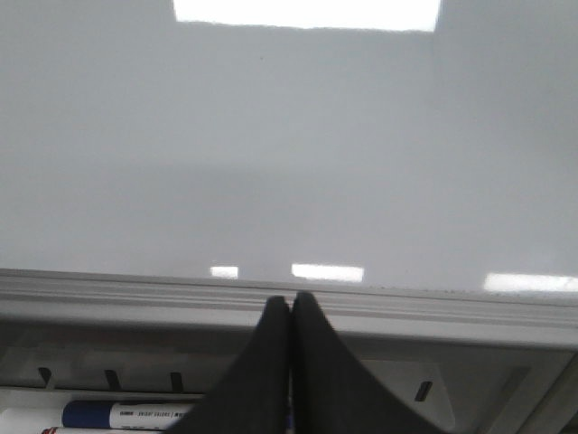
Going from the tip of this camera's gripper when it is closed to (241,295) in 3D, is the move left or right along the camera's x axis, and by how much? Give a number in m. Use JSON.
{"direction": "left", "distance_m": 0.020}

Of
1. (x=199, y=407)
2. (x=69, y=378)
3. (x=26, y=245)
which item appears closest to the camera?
(x=199, y=407)

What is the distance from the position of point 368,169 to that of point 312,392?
12.7 cm

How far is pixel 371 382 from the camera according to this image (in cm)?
7.4

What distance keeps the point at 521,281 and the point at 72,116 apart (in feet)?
0.647

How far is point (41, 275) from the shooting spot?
17.3 centimetres

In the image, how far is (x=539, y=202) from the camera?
0.187 m

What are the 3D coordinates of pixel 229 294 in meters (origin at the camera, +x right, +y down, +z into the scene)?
(-0.024, 0.033, 0.171)

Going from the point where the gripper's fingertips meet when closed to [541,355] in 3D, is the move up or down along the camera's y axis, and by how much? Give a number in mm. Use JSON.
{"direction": "down", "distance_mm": 27}

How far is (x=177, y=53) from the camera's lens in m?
0.188

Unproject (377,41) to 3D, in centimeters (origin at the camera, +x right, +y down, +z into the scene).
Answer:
(3.7, -7.2, 19.1)

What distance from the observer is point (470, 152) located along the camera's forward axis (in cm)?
18.7

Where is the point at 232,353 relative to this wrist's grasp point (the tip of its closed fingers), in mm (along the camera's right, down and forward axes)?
(-25, 28, 63)

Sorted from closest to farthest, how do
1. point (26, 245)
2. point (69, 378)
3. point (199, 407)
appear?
point (199, 407) < point (26, 245) < point (69, 378)

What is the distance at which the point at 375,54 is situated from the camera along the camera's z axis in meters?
0.191

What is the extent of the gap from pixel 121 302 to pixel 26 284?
0.037 m

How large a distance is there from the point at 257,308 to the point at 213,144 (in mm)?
70

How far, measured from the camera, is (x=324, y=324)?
0.313 ft

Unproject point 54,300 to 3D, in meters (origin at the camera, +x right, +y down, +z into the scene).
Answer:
(-0.090, 0.035, 0.168)

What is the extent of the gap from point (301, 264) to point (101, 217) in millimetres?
84

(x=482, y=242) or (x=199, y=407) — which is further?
(x=482, y=242)

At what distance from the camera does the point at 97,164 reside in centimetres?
18.3

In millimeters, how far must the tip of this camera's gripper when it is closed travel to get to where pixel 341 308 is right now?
58

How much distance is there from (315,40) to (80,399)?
26.2cm

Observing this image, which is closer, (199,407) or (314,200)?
(199,407)

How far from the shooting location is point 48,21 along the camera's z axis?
0.186 meters

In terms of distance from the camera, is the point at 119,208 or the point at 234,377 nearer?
the point at 234,377
